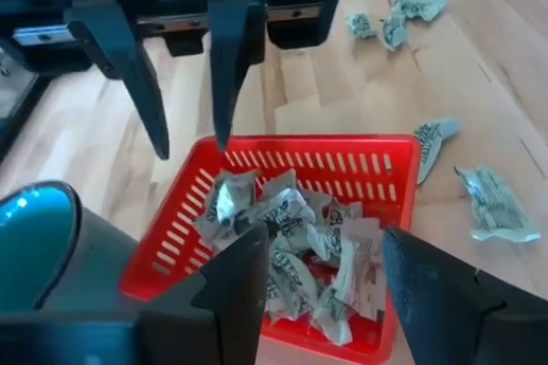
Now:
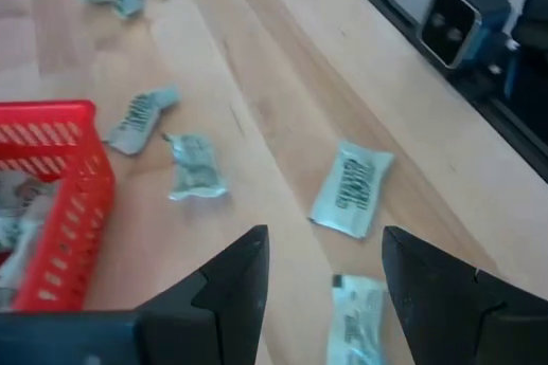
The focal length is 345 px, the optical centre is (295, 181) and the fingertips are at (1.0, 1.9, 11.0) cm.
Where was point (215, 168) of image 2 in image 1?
[518, 209]
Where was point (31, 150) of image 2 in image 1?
[340, 176]
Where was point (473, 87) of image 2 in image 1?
out of view
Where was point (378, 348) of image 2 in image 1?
out of view
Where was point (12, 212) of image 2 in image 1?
[329, 230]
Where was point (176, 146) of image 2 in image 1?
[470, 181]
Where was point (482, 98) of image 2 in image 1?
out of view
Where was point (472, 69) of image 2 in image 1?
out of view
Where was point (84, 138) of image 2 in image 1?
[397, 169]
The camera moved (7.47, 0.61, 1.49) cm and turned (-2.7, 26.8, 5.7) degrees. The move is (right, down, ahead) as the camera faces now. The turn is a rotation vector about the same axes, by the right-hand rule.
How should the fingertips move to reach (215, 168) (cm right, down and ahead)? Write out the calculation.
Match in image 1: (518, 209)
Lens distortion: small
With the camera's turn undone = (518, 209) rotated by (2.7, -26.8, -5.7) degrees = (332, 178)
Disparity in x = 332 - 215 = 117 px
Pixels from centre = 332 - 295 = 37 px
Depth = (focal length * move right - pixels from centre * move ahead) / disparity = (345 * 7.47 - 37 * 1.49) / 117 = (2577.15 - 55.13) / 117 = 2522.02 / 117 = 21.6 cm
Right of the camera = (x - centre x) * depth / focal length = (215 - 295) * 21.6 / 345 = -5.0 cm
Down from the camera = (y - centre y) * depth / focal length = (168 - 181) * 21.6 / 345 = -0.8 cm
Offset = (right, down, depth) - fingertips = (-5.0, -0.8, 21.6) - (1.0, 1.9, 11.0) = (-6.0, -2.7, 10.6) cm
If I closed now, would that point be between the fingertips? no
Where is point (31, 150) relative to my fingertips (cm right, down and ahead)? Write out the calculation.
Match in image 1: (340, 176)
Lens distortion: small
With the camera's turn undone = (340, 176) rotated by (2.7, -26.8, -5.7) degrees = (172, 163)
Disparity in x = 172 - 31 = 141 px
Pixels from centre = 172 - 295 = -123 px
Depth = (focal length * move right - pixels from centre * move ahead) / disparity = (345 * 7.47 - (-123) * 1.49) / 141 = (2577.15 - (-183.27)) / 141 = 2760.42 / 141 = 19.6 cm
Right of the camera ~ -15.2 cm
Down from the camera ~ -1.8 cm
Offset = (right, down, depth) - fingertips = (-15.2, -1.8, 19.6) - (1.0, 1.9, 11.0) = (-16.2, -3.7, 8.6) cm
If I closed now, would that point be between the fingertips? no
